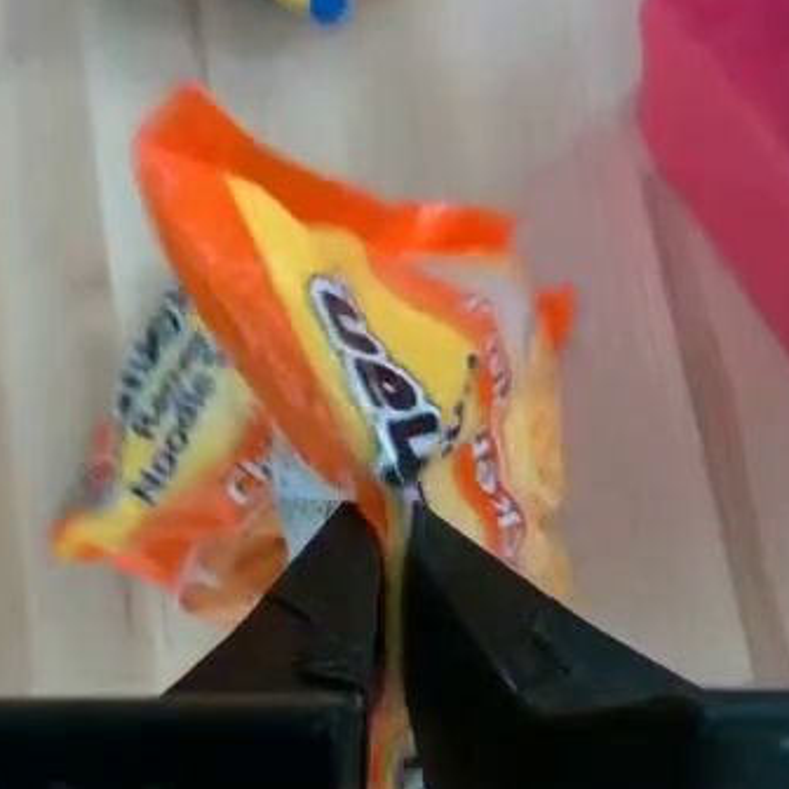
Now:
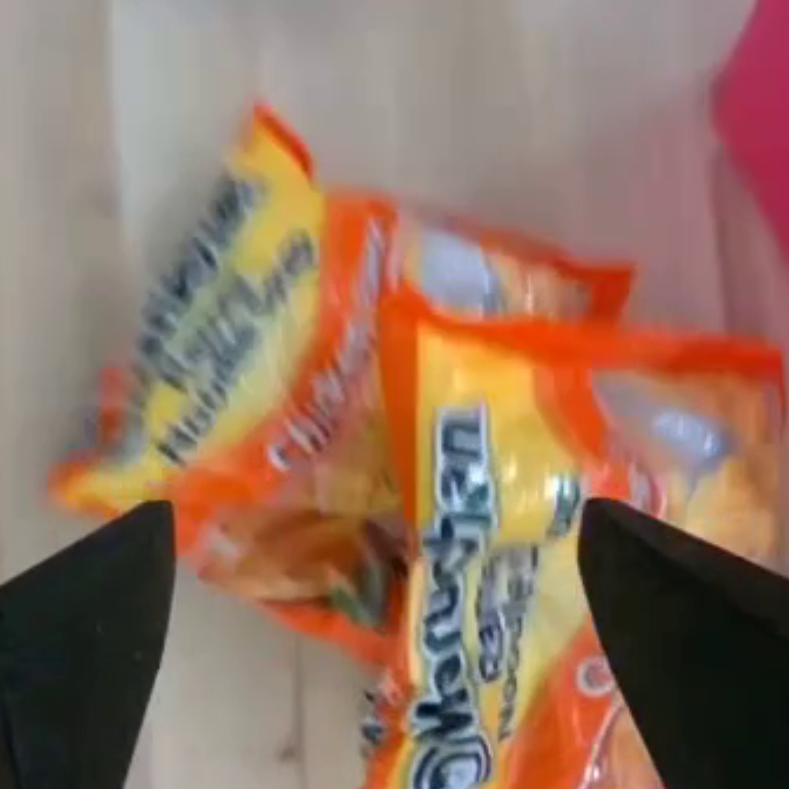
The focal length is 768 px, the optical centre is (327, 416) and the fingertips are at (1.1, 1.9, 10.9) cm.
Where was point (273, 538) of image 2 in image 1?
[246, 564]
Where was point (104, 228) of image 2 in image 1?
[96, 303]
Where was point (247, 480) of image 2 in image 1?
[214, 514]
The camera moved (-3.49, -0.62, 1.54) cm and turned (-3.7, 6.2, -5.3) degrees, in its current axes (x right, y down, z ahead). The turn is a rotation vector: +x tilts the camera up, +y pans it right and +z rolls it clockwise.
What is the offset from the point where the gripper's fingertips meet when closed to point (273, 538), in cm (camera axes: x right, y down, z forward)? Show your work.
In image 1: (246, 564)
Lens distortion: small
Without the rotation = (246, 564) rotated by (3.7, -6.2, 5.3) degrees = (151, 503)
Shift in x = 151 - 273 = -122 px
Pixels from centre = 151 - 327 = -176 px
Depth = (focal length * move right - pixels from centre * move ahead) / shift = (768 * (-3.49) - (-176) * 1.54) / (-122) = (-2680.32 - (-271.04)) / (-122) = -2409.28 / (-122) = 19.7 cm
Right of the camera = (x - centre x) * depth / focal length = (273 - 327) * 19.7 / 768 = -1.4 cm
Down from the camera = (y - centre y) * depth / focal length = (538 - 416) * 19.7 / 768 = 3.1 cm
From the fingertips = (right, down, depth) - fingertips = (-1.4, 3.1, 19.7) - (1.1, 1.9, 10.9) = (-2.5, 1.2, 8.8) cm
Is that point where the fingertips would close? no
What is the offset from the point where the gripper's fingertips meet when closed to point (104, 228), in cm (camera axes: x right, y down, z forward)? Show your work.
In image 1: (96, 303)
Lens distortion: small
Without the rotation = (96, 303) rotated by (3.7, -6.2, 5.3) degrees = (13, 220)
Shift in x = 13 - 104 = -91 px
Pixels from centre = 13 - 327 = -314 px
Depth = (focal length * move right - pixels from centre * move ahead) / shift = (768 * (-3.49) - (-314) * 1.54) / (-91) = (-2680.32 - (-483.56)) / (-91) = -2196.76 / (-91) = 24.1 cm
Right of the camera = (x - centre x) * depth / focal length = (104 - 327) * 24.1 / 768 = -7.0 cm
Down from the camera = (y - centre y) * depth / focal length = (228 - 416) * 24.1 / 768 = -5.9 cm
From the fingertips = (right, down, depth) - fingertips = (-7.0, -5.9, 24.1) - (1.1, 1.9, 10.9) = (-8.1, -7.8, 13.2) cm
Is that point where the fingertips would close? no
